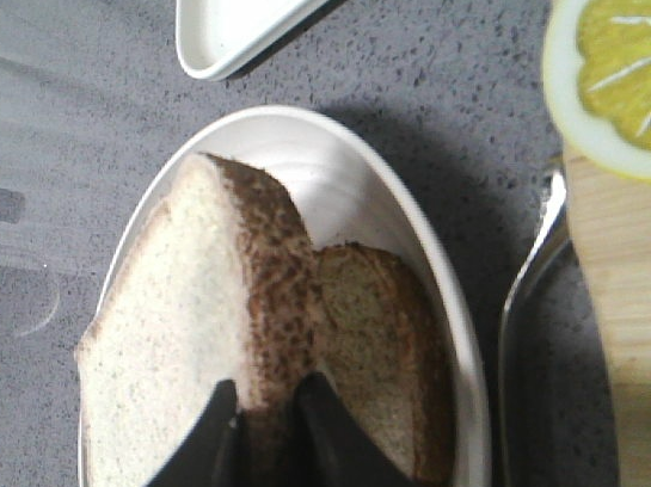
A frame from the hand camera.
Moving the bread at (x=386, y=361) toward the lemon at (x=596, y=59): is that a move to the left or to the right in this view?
right

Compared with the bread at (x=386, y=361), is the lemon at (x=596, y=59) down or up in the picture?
up

